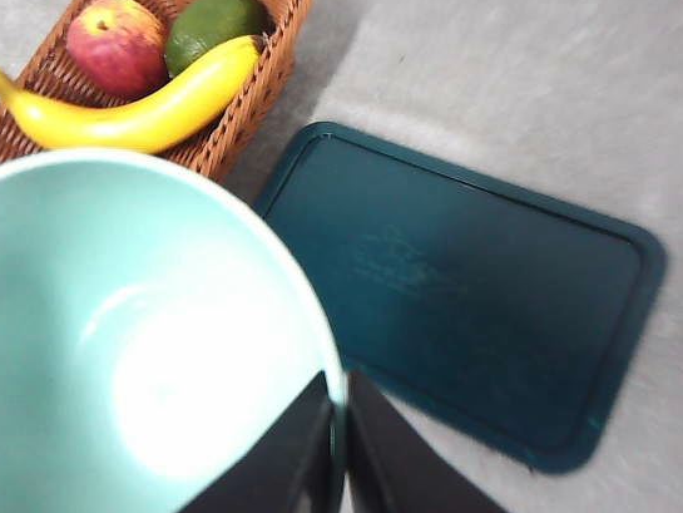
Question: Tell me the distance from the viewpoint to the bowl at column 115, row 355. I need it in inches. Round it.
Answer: 7 inches or so.

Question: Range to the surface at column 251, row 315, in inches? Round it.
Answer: The depth is 7 inches.

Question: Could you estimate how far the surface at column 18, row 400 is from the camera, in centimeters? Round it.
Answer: 16 centimeters.

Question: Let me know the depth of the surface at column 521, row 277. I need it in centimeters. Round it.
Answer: Close to 36 centimeters.

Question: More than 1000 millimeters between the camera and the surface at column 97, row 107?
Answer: Nope

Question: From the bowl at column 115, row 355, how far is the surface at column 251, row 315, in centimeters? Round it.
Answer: I get 5 centimeters.

